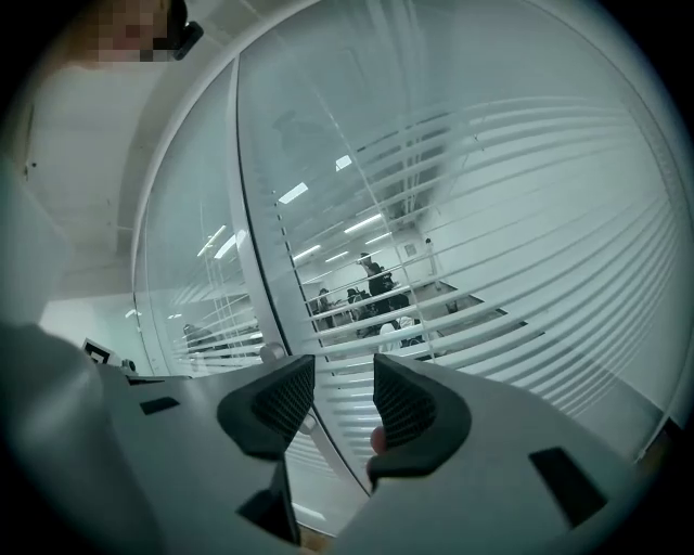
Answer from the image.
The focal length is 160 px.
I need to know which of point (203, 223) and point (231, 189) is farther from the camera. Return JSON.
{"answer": "point (203, 223)"}
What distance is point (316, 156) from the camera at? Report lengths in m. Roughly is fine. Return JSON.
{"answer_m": 0.19}
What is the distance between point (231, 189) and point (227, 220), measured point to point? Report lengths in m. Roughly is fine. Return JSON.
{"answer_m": 0.07}
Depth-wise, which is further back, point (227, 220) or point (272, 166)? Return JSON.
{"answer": "point (227, 220)"}
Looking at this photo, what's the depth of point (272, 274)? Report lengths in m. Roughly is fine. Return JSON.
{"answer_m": 0.20}
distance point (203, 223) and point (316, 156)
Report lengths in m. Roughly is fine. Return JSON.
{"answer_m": 0.30}
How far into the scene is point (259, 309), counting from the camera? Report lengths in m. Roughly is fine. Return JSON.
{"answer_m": 0.19}
